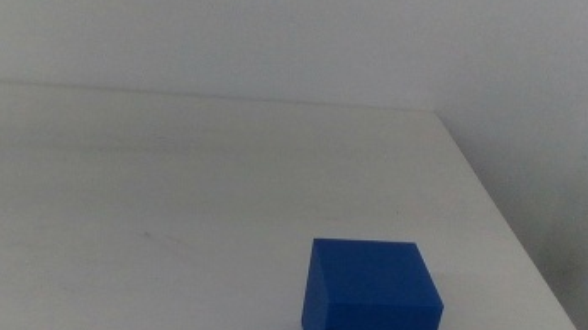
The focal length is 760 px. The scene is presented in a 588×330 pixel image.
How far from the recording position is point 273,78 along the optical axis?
2.092 ft

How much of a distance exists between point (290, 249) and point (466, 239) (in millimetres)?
117

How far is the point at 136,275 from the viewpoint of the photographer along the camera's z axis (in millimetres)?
402

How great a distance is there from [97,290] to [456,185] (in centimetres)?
27.8

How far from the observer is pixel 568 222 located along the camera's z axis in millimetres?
692

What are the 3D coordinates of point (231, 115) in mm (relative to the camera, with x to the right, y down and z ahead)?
(-50, -39, 614)

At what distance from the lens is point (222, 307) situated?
387 mm

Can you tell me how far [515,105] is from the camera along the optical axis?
2.212 ft

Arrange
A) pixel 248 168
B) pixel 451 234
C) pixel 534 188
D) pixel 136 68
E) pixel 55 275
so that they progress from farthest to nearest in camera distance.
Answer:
pixel 534 188 → pixel 136 68 → pixel 248 168 → pixel 451 234 → pixel 55 275

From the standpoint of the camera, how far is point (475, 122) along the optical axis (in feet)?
2.219

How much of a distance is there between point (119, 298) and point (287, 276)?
0.307ft

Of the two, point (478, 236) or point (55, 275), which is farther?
point (478, 236)

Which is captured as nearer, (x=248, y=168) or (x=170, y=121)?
(x=248, y=168)

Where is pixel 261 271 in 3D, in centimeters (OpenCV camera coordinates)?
(-1.8, 5.9, 42.1)

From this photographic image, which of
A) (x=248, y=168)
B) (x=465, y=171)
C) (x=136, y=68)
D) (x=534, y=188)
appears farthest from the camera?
(x=534, y=188)

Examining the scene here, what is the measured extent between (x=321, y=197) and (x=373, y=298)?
0.617 feet

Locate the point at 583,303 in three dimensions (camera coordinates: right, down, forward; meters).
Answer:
(0.239, 0.116, 0.655)

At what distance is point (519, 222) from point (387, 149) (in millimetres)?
204

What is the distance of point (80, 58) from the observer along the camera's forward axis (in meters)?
0.613

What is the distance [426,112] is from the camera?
2.200ft

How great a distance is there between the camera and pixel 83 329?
35.7 cm

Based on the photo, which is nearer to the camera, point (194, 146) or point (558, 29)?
point (194, 146)

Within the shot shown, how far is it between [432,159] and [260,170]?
5.47 inches
